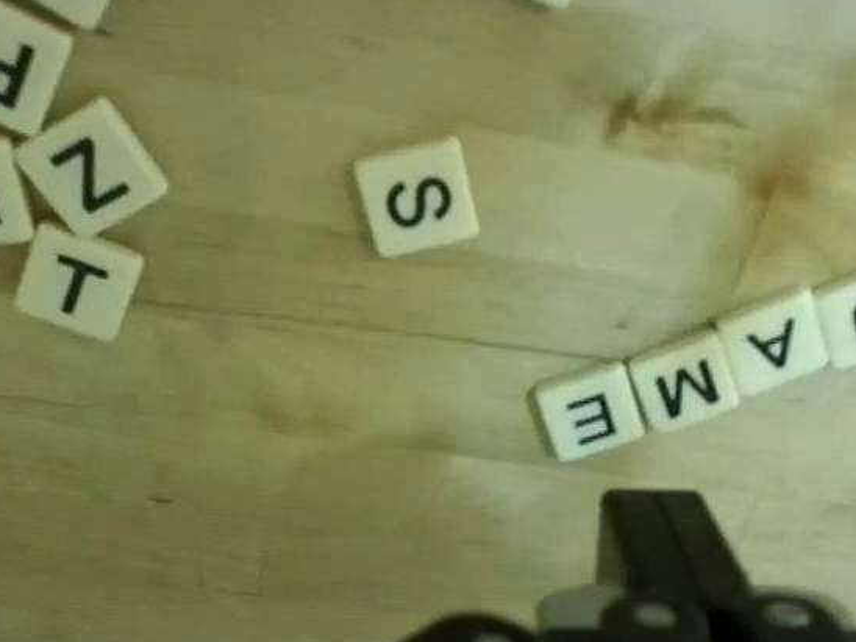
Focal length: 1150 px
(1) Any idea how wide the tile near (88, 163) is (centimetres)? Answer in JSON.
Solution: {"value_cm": 2.0}
